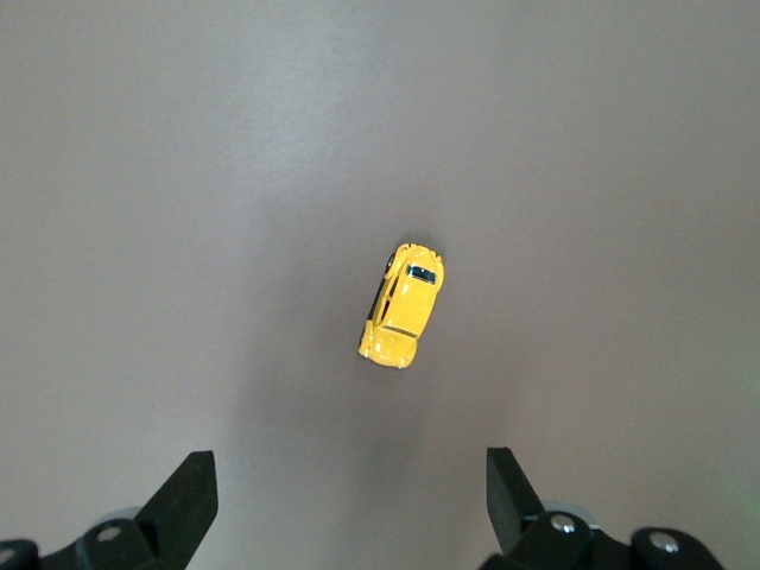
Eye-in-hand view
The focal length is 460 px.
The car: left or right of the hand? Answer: right
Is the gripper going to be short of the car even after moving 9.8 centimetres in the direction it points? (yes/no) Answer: yes
